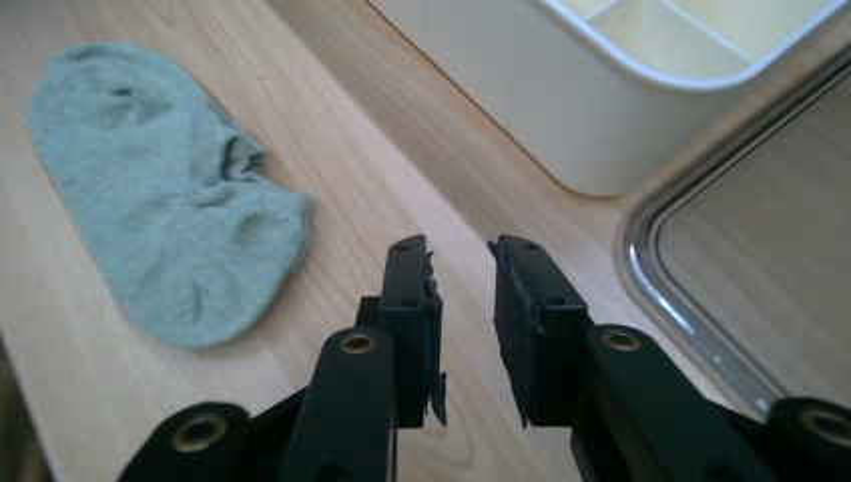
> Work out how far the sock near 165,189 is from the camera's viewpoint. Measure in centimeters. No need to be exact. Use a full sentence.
The sock near 165,189 lies at roughly 19 centimeters from the camera.
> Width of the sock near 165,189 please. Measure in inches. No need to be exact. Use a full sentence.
The sock near 165,189 is approximately 3 inches in width.
